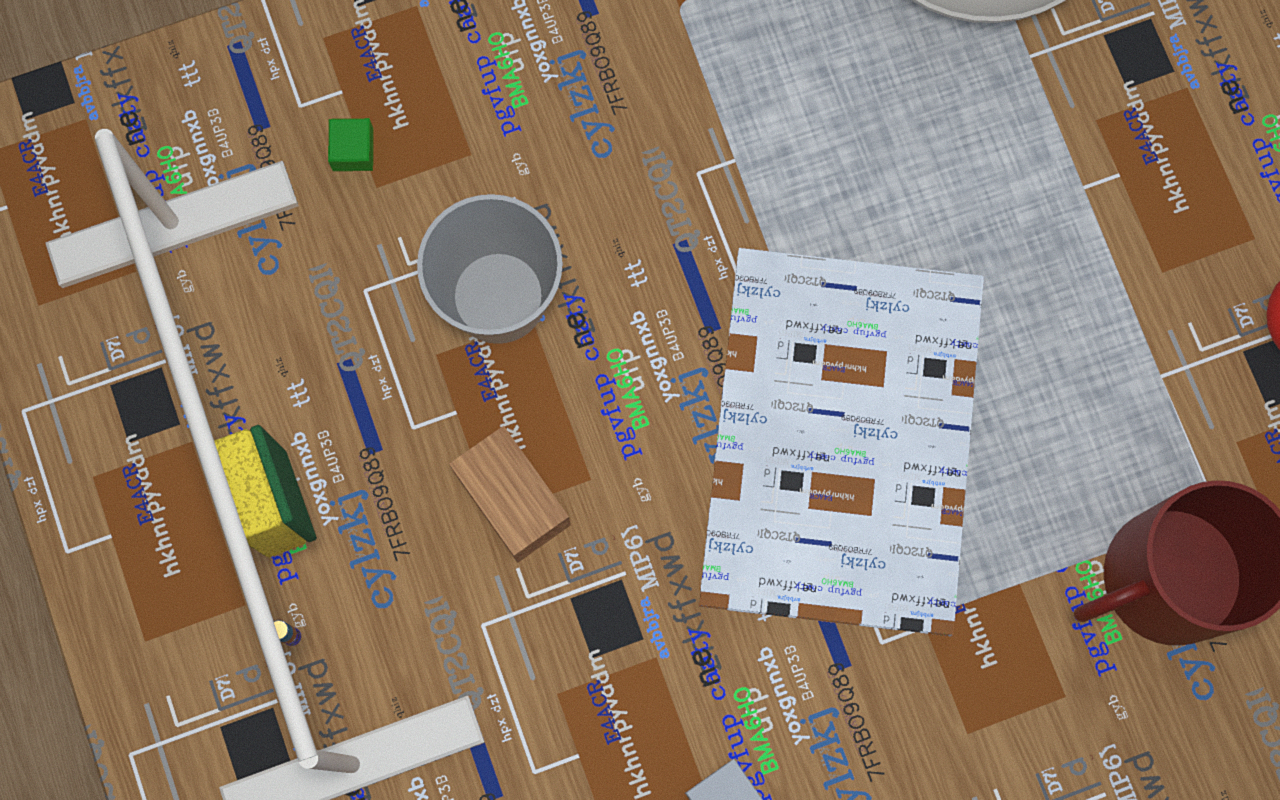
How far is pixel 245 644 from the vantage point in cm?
122.4

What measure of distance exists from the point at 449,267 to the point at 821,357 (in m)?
0.242

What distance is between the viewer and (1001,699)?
1219mm

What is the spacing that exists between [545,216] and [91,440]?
0.323 m

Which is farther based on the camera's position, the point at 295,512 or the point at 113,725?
the point at 113,725

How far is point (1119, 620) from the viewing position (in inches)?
48.38

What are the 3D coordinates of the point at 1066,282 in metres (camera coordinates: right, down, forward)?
(0.276, -0.076, 1.272)

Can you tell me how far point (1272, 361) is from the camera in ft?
4.142

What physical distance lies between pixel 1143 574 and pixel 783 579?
21.8 cm

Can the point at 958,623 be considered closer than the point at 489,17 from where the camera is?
Yes

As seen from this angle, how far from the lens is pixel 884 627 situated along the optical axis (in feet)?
4.022

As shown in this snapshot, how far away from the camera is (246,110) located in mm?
1294

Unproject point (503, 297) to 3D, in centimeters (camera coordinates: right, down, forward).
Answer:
(-8.8, -6.6, 126.5)

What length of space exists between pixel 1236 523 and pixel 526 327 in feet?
1.475

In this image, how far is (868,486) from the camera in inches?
48.52

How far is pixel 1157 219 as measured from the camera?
128.1cm
